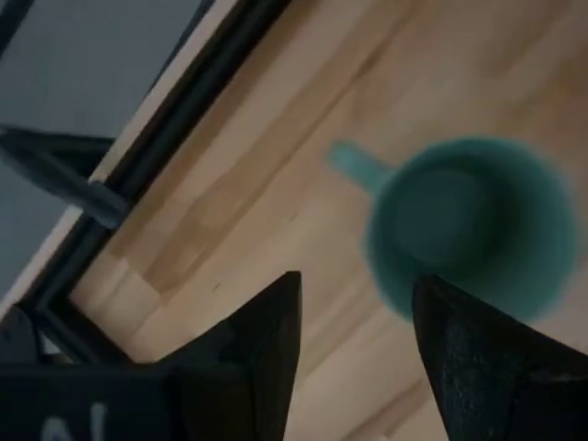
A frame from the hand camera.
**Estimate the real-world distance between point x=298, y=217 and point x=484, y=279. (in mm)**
128

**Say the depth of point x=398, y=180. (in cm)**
17.0

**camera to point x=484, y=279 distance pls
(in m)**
0.211

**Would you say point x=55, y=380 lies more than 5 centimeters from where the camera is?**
No

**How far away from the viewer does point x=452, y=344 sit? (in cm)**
7.8

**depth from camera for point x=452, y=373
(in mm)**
78

